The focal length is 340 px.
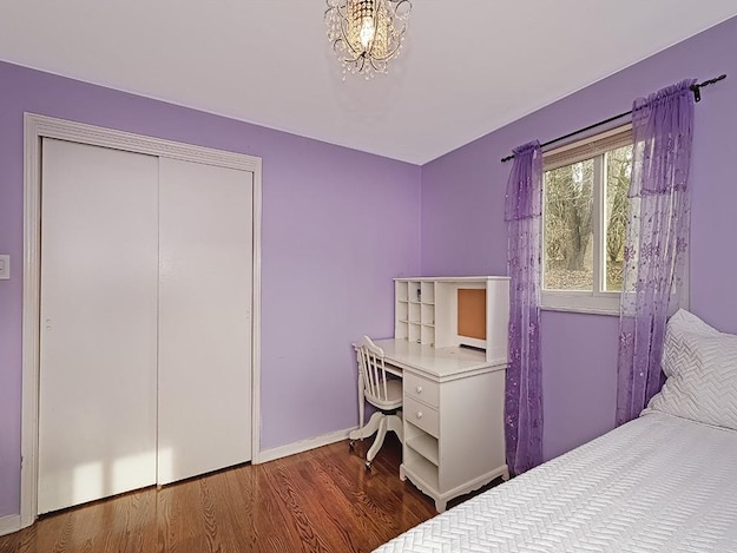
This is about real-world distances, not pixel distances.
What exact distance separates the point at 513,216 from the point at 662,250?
836mm

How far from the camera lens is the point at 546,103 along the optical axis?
7.00ft

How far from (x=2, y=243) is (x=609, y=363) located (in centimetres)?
323

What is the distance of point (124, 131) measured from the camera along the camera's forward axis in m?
2.01

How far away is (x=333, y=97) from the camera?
2.09 m

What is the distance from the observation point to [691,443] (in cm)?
114

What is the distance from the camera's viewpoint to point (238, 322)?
2376 millimetres

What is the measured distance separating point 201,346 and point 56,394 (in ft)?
2.45

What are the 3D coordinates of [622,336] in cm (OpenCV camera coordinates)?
(129, 31, 172)

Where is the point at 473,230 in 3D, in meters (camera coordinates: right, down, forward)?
(0.82, -0.36, 2.65)

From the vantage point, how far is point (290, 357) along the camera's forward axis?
255 centimetres

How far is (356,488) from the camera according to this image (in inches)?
83.6

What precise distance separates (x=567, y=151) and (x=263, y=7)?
1783 mm

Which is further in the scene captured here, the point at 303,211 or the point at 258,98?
the point at 303,211

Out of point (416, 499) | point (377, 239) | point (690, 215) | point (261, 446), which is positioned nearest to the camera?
point (690, 215)

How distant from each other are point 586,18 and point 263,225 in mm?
2105

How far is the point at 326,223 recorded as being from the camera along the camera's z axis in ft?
8.87

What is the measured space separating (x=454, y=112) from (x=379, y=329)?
1.78 metres

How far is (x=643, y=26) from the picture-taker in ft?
4.98

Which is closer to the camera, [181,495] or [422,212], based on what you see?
[181,495]

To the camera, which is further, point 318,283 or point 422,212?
point 422,212

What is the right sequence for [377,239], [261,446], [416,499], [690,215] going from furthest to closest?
1. [377,239]
2. [261,446]
3. [416,499]
4. [690,215]

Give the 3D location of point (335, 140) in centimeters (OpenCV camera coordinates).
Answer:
(-26, -108, 271)
